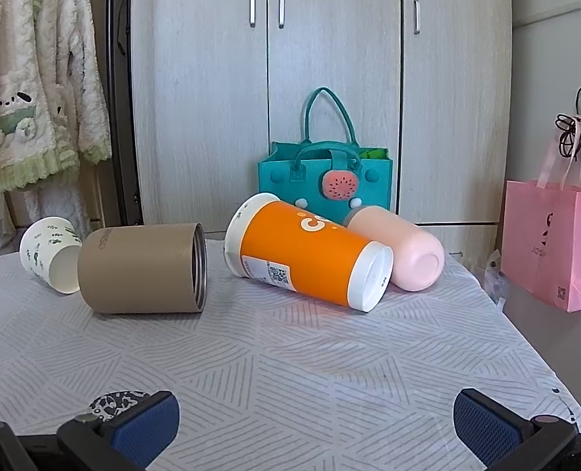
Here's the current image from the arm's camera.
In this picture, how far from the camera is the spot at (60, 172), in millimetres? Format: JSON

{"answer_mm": 817}

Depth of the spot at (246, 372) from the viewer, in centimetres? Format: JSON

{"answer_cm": 27.9}

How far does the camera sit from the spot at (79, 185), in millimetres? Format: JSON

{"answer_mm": 1115}

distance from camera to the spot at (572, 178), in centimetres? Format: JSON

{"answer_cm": 81.5}

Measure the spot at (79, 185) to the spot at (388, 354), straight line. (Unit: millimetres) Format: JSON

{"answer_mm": 1083}

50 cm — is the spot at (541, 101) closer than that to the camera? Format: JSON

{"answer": false}

